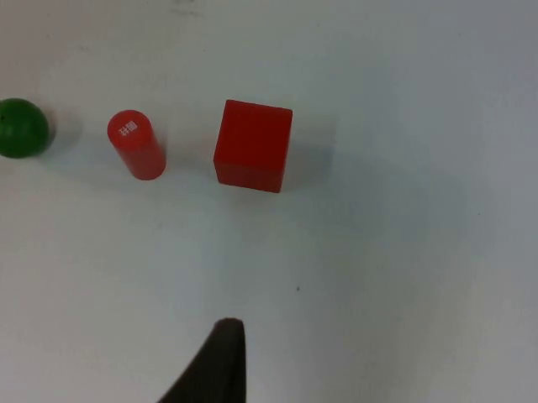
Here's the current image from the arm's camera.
[request] How far is the block at 250,151 from me, looking through this camera (cm)? No need to be exact. Leave out the unit.
[reply] 35
[request] The block at 250,151 width (cm)? No need to be exact. Leave out the unit.
[reply] 5
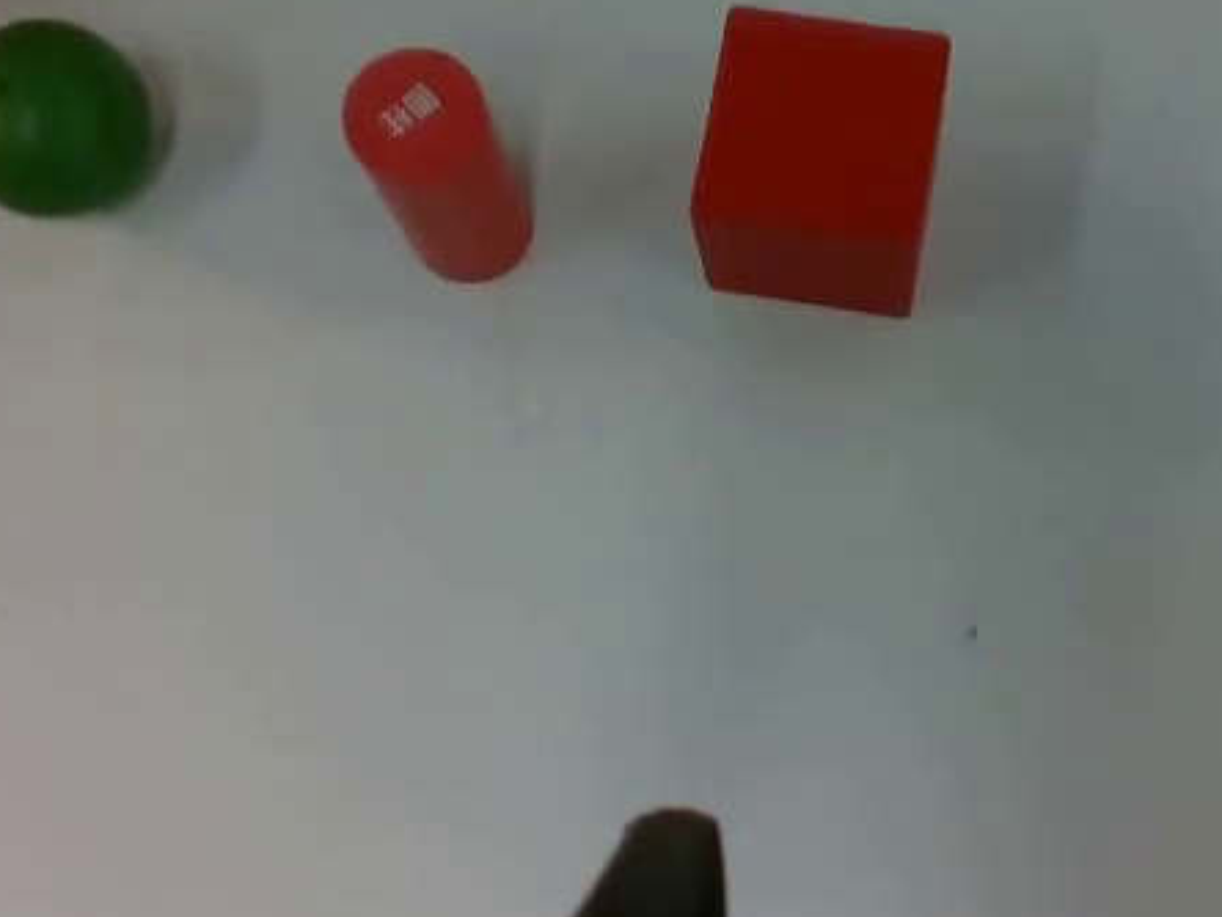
[request] How far is the red cube from me, looking through this camera (cm)? No need to be exact. Leave out the unit.
[reply] 34
[request] The red cube width (cm)? No need to be exact. Leave out the unit.
[reply] 5
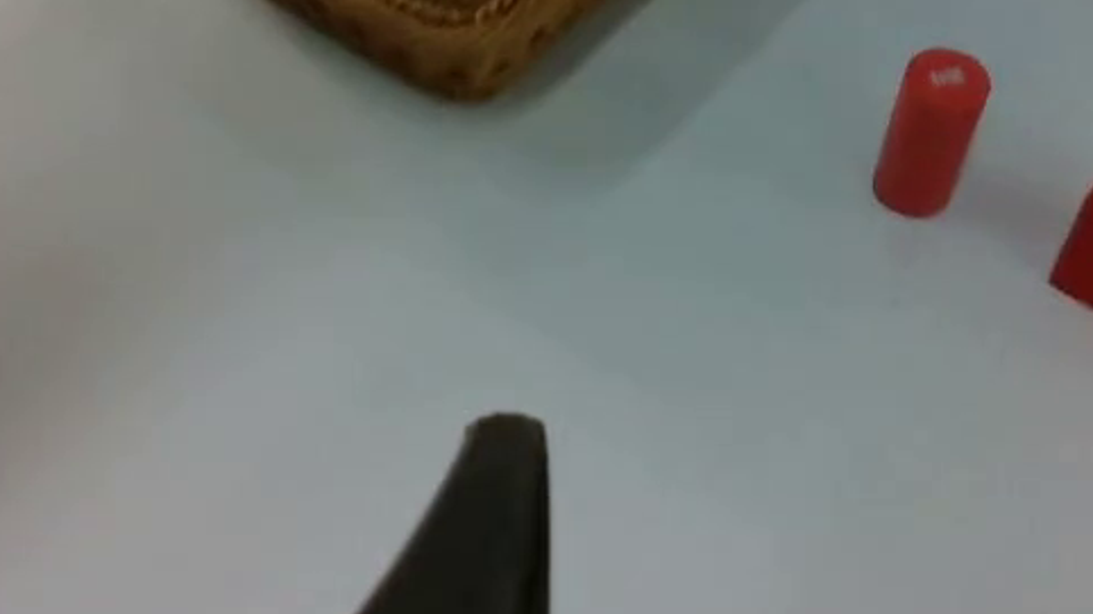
[request] How far is the cylinder from me, looking through this camera (cm)? No need to be exact. Leave out the unit.
[reply] 47
